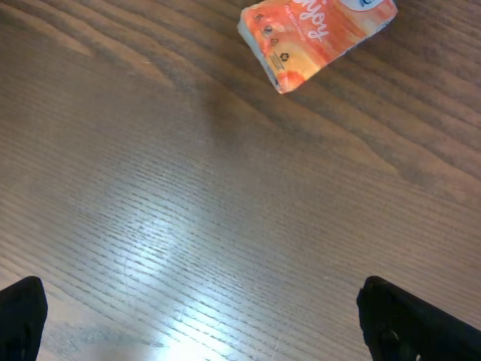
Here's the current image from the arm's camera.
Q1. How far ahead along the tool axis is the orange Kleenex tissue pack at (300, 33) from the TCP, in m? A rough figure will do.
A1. 0.12

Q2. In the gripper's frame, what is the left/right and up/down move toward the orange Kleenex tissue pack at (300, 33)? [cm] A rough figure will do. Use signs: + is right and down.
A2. 6, -7

